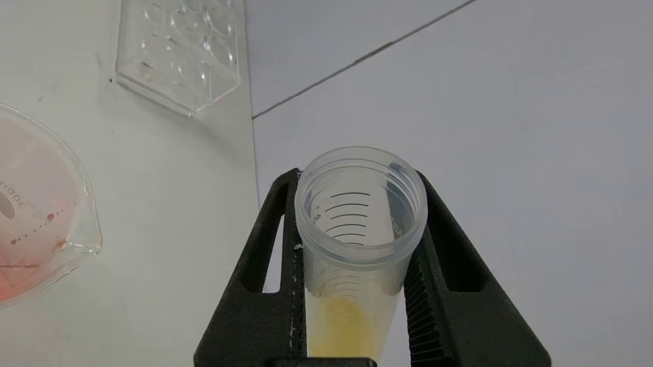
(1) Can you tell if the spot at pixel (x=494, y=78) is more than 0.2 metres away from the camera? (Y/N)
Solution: Y
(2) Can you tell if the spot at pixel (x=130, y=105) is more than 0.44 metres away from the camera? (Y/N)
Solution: N
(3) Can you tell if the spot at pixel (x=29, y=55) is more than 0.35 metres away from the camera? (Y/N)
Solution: N
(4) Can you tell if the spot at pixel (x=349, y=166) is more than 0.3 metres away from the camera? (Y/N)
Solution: N
